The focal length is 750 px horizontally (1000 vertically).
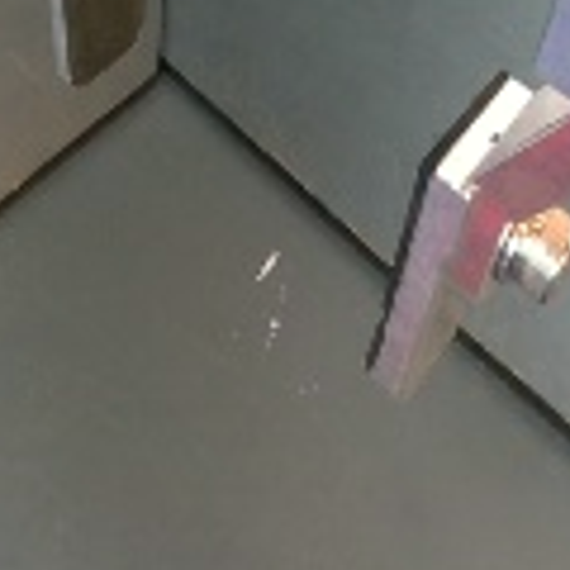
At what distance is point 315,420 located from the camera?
337 mm

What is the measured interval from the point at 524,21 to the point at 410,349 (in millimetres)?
227

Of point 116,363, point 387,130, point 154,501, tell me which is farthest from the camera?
point 387,130

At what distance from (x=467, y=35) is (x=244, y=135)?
133 mm

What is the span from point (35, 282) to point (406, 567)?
0.654 ft

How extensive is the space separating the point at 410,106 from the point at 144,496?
0.18 m

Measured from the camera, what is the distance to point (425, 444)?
33.8 cm

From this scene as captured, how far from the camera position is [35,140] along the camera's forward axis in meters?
0.39

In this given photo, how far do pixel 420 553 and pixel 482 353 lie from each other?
88 mm

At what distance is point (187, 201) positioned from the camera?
39.4 cm

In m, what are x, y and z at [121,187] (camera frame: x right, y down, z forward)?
(-0.088, -0.039, 0.394)

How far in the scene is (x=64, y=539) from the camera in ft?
0.97

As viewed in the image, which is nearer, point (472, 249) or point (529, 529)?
point (472, 249)

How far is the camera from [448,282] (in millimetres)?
122

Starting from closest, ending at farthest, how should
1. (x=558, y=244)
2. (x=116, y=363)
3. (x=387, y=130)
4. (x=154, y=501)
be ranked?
(x=558, y=244) < (x=154, y=501) < (x=116, y=363) < (x=387, y=130)

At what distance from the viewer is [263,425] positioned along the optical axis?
33.2 cm

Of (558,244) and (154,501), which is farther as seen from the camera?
(154,501)

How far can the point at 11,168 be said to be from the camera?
0.38m

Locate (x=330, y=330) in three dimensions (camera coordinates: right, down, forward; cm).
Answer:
(2.1, 1.6, 36.3)

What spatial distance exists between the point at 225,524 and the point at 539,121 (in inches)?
8.98

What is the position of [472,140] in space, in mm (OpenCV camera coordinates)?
(27, -16, 115)

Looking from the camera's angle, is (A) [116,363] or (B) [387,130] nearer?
(A) [116,363]

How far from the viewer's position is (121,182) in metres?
0.40
